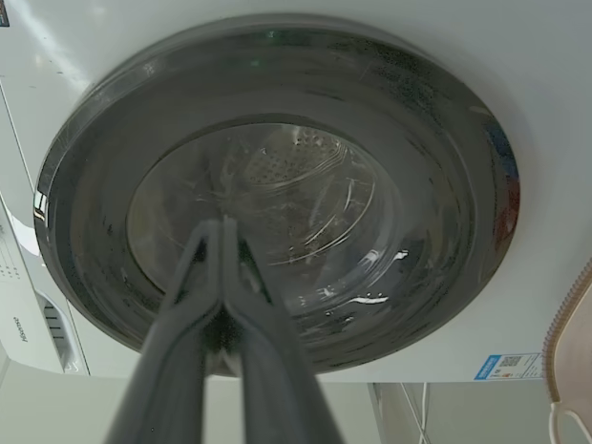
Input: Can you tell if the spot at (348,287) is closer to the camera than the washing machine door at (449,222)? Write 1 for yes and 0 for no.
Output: 0
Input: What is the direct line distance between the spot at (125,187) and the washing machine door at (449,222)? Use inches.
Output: 12.6 inches
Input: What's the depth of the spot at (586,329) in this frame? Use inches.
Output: 22.9 inches
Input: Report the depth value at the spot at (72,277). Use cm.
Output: 49.1 centimetres
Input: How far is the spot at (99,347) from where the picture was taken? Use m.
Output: 0.635 metres
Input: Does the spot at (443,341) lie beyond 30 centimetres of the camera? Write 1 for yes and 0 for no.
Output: 1
